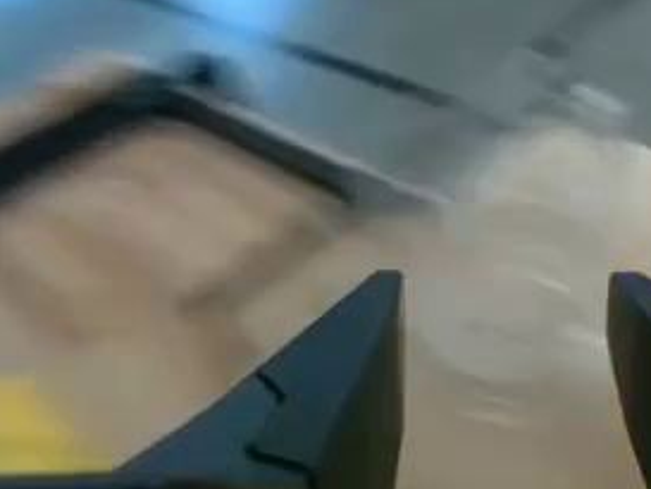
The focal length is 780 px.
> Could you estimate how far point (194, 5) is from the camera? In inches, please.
129.8 in.
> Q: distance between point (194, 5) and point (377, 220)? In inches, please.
116.0 in.
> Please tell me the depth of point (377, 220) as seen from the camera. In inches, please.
22.8 in.
